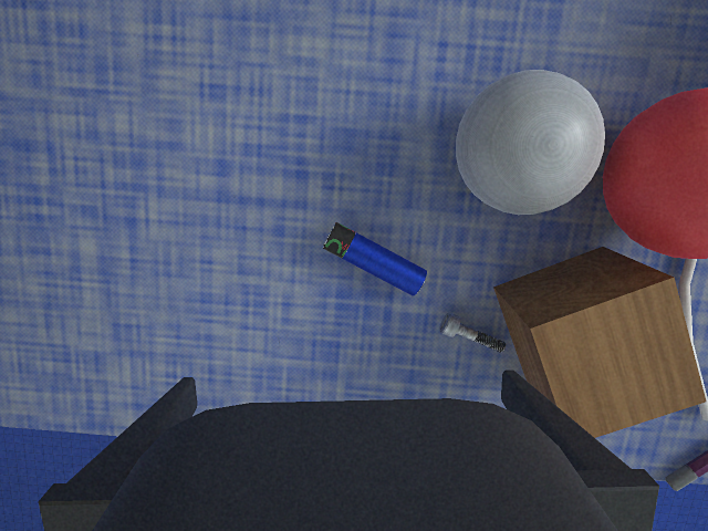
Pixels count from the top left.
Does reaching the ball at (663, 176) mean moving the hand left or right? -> right
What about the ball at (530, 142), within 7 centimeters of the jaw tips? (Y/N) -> N
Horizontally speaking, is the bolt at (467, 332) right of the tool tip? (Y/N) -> Y
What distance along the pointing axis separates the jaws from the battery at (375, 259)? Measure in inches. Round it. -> 3
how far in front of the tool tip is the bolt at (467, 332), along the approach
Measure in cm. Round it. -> 9
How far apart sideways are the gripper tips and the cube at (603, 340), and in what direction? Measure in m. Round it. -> right by 0.10
